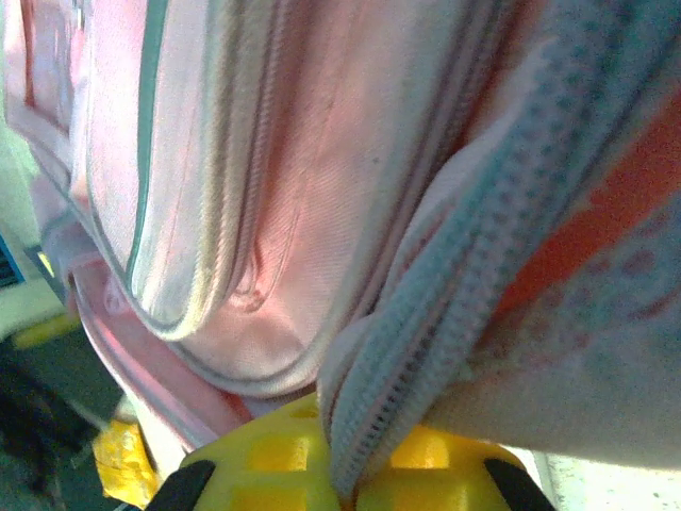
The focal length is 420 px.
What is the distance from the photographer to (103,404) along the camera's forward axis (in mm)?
209

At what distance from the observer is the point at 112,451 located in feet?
1.816

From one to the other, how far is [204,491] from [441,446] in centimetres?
3.7

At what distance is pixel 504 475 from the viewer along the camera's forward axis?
2.29 inches

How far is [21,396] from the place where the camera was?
0.631 feet

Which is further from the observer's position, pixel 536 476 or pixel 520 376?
pixel 536 476

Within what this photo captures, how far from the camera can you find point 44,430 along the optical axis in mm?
199

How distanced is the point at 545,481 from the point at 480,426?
18.7 centimetres

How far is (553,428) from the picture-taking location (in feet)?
0.212

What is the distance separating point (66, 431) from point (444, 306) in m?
0.225

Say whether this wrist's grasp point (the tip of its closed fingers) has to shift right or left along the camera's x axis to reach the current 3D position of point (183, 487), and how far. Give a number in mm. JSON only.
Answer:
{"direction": "left", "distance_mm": 23}

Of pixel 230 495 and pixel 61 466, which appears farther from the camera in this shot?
pixel 61 466

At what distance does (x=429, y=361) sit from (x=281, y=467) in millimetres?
33

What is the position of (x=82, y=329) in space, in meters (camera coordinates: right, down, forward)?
(-0.129, 0.035, 0.205)

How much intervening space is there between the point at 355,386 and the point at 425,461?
2.0cm

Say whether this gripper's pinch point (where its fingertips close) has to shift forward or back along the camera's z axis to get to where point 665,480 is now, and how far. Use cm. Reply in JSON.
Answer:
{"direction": "forward", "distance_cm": 8.4}

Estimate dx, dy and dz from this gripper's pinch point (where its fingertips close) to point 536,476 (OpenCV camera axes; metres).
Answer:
(0.098, 0.076, 0.118)

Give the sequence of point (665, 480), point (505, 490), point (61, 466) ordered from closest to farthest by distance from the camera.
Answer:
point (505, 490), point (665, 480), point (61, 466)

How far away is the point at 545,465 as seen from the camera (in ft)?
0.684

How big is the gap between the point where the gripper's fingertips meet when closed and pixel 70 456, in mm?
188

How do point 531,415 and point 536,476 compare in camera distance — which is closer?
point 531,415

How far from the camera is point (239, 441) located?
6.9 centimetres

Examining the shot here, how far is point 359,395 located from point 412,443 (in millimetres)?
15

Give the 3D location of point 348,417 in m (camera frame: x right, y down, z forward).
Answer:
(0.001, 0.025, 0.065)

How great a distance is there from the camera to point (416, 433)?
0.070 metres

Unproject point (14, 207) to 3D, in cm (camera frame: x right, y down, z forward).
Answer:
(-44.2, -7.1, 55.6)

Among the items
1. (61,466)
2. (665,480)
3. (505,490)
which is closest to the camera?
(505,490)
